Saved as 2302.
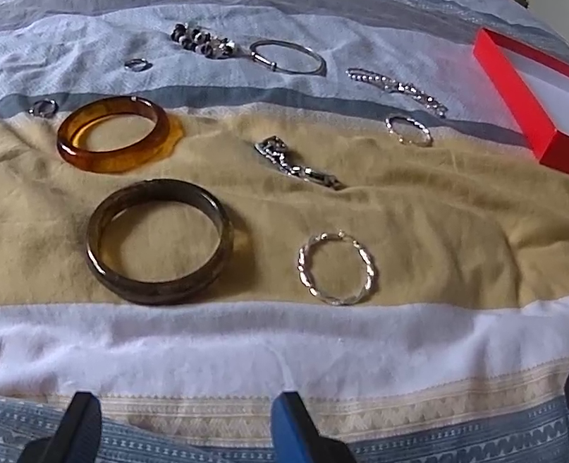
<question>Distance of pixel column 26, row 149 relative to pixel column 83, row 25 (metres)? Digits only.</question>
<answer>0.223</answer>
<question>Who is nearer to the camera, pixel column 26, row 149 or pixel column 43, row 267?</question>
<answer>pixel column 43, row 267</answer>
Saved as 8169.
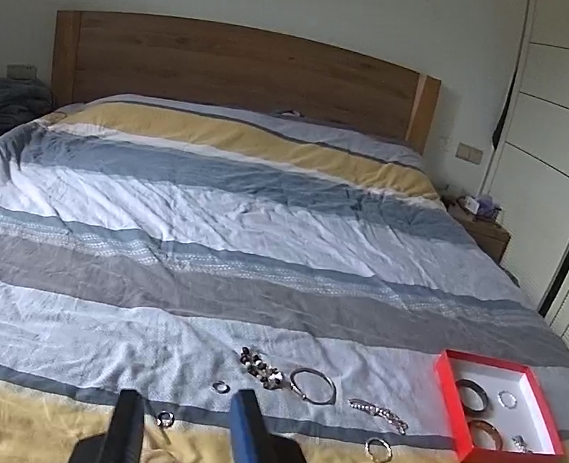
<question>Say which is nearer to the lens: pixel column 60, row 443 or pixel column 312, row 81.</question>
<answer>pixel column 60, row 443</answer>
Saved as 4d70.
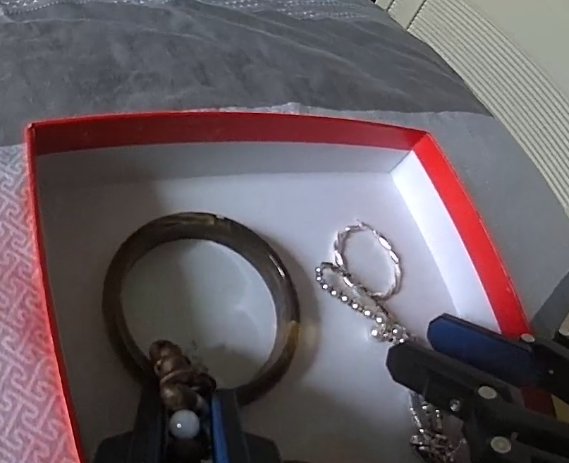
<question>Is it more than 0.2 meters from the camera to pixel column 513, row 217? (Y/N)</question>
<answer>Y</answer>
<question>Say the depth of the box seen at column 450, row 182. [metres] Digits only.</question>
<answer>0.226</answer>
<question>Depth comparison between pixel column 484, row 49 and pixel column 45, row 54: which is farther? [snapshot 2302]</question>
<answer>pixel column 484, row 49</answer>
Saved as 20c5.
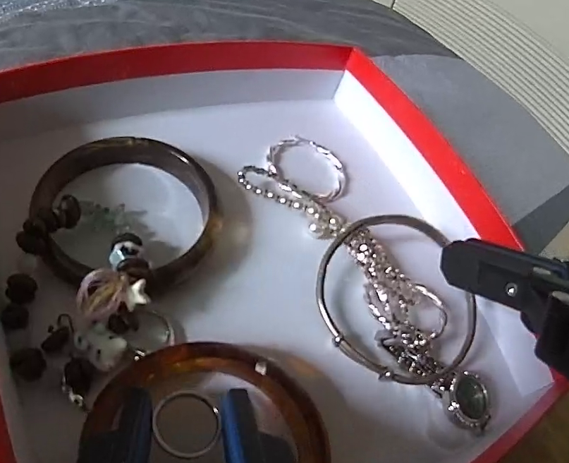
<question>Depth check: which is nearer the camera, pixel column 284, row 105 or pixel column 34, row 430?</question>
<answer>pixel column 34, row 430</answer>
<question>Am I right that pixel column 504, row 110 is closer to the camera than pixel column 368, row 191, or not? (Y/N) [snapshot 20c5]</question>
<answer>N</answer>
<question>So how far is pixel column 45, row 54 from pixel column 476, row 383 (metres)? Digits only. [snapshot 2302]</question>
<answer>0.422</answer>
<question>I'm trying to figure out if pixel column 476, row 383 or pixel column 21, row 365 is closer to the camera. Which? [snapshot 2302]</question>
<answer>pixel column 21, row 365</answer>
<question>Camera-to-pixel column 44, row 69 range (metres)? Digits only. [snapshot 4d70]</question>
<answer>0.196</answer>
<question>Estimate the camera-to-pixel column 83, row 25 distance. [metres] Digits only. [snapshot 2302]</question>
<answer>0.381</answer>
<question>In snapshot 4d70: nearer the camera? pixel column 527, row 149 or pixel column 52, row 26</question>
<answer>pixel column 52, row 26</answer>
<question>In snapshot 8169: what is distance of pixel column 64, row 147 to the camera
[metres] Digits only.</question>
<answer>1.254</answer>
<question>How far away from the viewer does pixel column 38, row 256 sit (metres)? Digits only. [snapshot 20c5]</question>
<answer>0.134</answer>
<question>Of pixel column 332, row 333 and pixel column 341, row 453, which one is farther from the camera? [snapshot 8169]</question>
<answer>pixel column 332, row 333</answer>
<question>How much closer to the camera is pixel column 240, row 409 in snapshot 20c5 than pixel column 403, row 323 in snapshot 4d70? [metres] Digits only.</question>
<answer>0.098</answer>
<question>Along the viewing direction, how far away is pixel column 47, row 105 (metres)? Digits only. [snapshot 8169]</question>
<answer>1.748</answer>
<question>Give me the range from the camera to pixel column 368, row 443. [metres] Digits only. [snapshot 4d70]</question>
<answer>0.159</answer>
